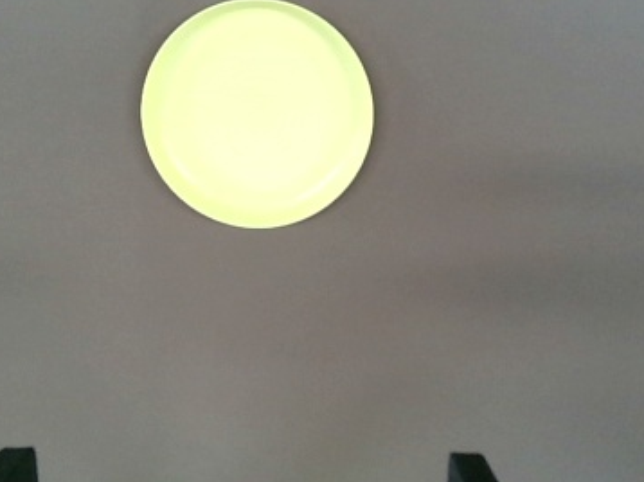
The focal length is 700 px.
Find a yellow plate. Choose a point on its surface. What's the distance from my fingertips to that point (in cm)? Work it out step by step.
Where the fingertips would meet: at (250, 470), depth ≈ 16.4 cm
Yellow plate: at (258, 116), depth ≈ 56.6 cm
Forward = object depth - fingertip depth = 56.6 - 16.4 = 40.2 cm
Right of the fingertips ≈ -2.0 cm
Down from the fingertips ≈ -14.2 cm
Total distance = √(forward² + right² + down²) = √(40.2² + (-2.0)² + (-14.2)²) = 42.7 cm
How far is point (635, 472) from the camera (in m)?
0.680
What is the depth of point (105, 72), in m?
0.558
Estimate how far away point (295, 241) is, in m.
0.603
